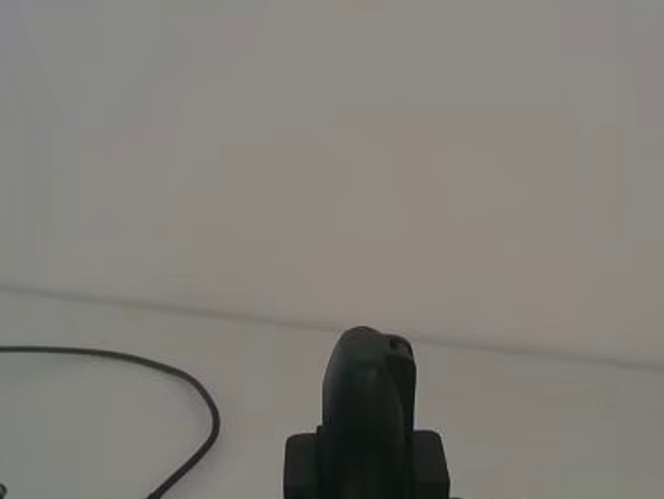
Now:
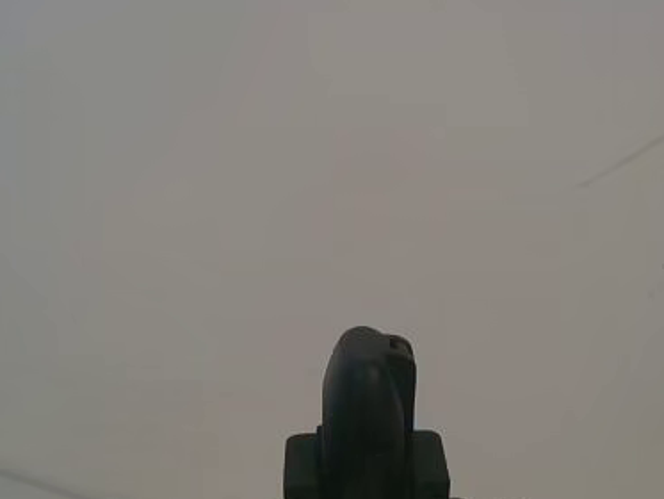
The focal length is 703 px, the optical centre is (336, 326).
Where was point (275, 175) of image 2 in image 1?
out of view
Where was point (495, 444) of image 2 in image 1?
[573, 161]
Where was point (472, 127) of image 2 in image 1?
out of view
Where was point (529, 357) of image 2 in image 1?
[602, 48]
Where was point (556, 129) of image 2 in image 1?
out of view
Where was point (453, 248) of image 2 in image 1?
out of view
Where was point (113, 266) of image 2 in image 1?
[121, 42]
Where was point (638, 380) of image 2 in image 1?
out of view
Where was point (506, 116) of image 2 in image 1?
out of view
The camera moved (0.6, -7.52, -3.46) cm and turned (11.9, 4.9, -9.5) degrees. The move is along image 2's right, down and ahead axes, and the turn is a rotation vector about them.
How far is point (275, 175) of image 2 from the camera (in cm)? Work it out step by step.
In image 1: out of view, so can't triangulate
Depth ≈ 50.4 cm
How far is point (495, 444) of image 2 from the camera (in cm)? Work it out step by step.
In image 1: (573, 161)
Lens distortion: small
With the camera's turn undone = (573, 161) rotated by (-11.9, -4.9, 9.5) degrees = (515, 346)
Disparity in y = 346 − 444 = -98 px
Pixels from centre = 346 − 326 = 20 px
Depth = (focal length × move down − pixels from centre × move ahead) ÷ disparity = (703 × (-7.52) − 20 × (-3.46)) ÷ (-98) = (-5286.56 − (-69.2)) ÷ (-98) = -5217.36 ÷ (-98) = 53.2 cm
